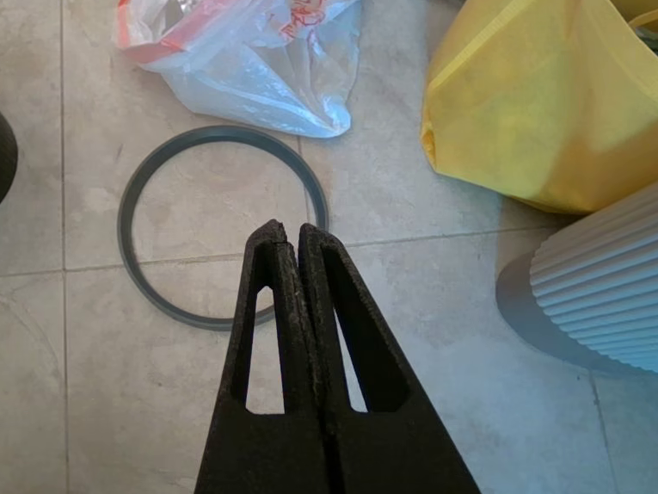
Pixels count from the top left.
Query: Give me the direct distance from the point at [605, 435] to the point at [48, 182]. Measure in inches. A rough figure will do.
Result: 29 inches
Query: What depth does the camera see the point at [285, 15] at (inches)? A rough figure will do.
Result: 23 inches
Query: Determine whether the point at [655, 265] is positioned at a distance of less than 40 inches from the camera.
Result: yes
